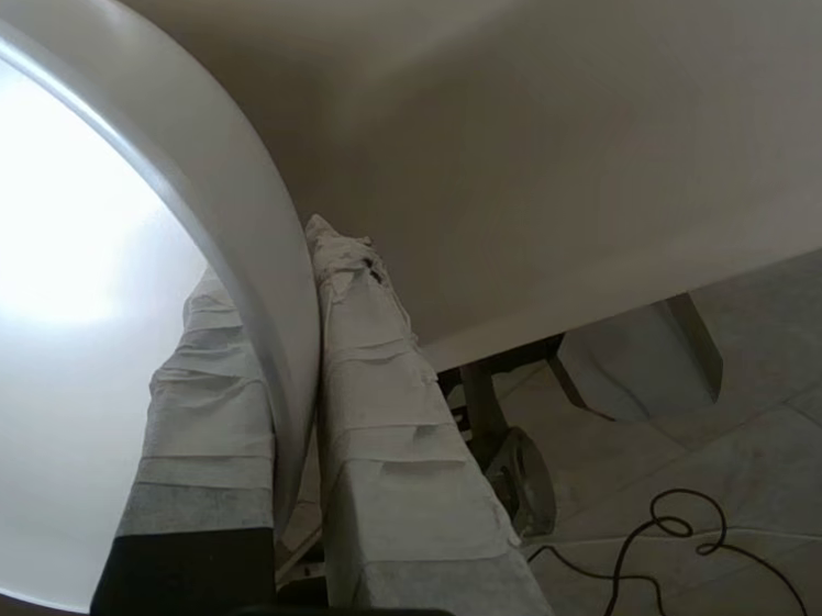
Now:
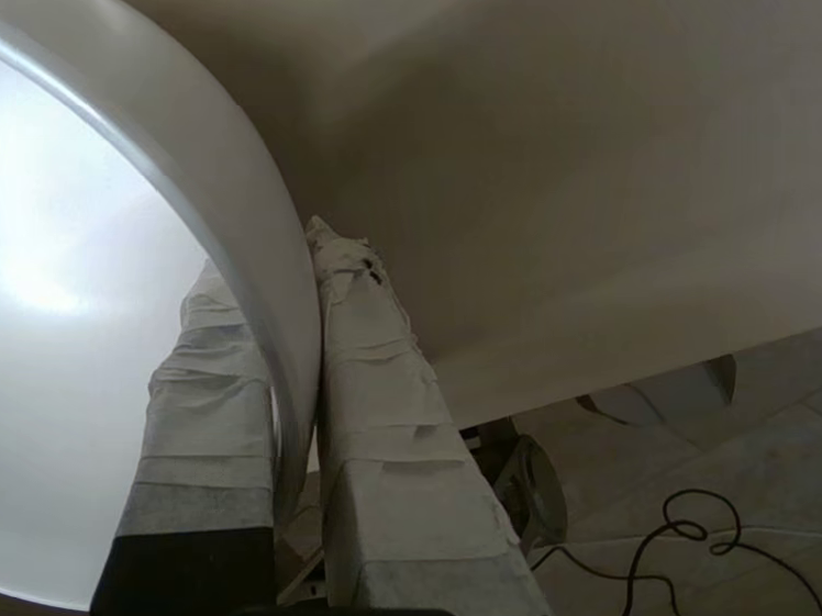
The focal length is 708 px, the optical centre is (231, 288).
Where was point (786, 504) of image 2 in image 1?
[770, 505]
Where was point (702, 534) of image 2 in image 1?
[688, 532]
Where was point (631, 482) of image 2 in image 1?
[619, 481]
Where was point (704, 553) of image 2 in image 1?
[690, 554]
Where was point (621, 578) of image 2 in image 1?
[607, 577]
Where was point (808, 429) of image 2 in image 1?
[793, 431]
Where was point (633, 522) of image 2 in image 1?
[621, 521]
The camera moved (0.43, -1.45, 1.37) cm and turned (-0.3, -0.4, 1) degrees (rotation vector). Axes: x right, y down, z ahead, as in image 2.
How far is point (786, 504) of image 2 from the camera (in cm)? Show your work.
Match in image 1: (770, 505)
Lens distortion: too large to triangulate
Depth by eye ≈ 117.1 cm
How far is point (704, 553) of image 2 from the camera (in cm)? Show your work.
Match in image 1: (690, 554)
Lens distortion: too large to triangulate
Depth by eye ≈ 128.4 cm
